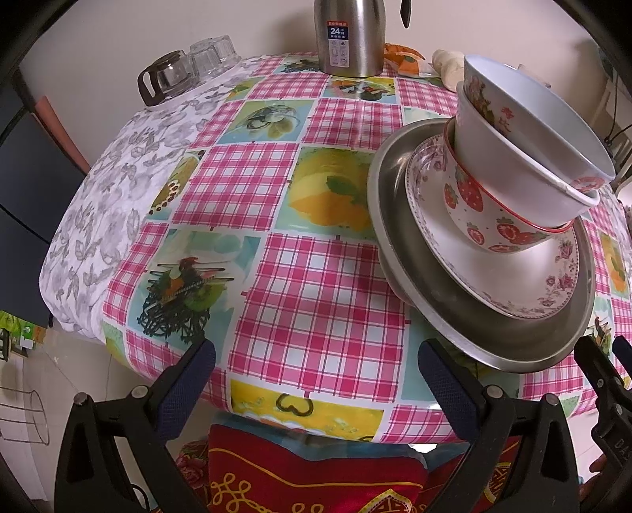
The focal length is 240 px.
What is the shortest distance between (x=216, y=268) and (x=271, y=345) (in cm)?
8.8

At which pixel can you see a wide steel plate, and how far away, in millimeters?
(454,311), 126 millimeters

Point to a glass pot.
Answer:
[164, 77]

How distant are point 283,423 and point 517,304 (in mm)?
195

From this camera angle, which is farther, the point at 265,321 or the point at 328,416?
the point at 265,321

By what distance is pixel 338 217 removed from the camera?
0.216m

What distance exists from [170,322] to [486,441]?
0.723ft

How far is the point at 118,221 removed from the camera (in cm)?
25.0

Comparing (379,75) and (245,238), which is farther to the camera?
(379,75)

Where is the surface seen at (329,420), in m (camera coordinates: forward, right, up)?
(0.151, 0.011, -0.106)

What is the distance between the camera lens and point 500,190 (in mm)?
95

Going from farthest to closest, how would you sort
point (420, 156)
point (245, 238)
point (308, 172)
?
point (308, 172), point (245, 238), point (420, 156)

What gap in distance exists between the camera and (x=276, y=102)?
0.307 m

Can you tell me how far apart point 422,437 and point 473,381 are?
0.382ft

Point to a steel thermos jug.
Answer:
[349, 35]

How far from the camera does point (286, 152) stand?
256 mm

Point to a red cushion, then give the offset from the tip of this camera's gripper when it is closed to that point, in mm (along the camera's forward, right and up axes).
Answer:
(316, 469), offset (40, 2, -149)

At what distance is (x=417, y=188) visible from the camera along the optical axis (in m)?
0.171

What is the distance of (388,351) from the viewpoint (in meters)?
0.162

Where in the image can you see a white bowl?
[524,173]

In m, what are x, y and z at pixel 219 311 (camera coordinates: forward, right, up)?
(0.183, -0.077, -0.032)

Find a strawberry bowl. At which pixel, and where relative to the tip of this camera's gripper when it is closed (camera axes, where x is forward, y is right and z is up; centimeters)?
[493, 221], offset (-1.7, 10.6, 6.5)

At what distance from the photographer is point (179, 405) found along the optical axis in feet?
0.225
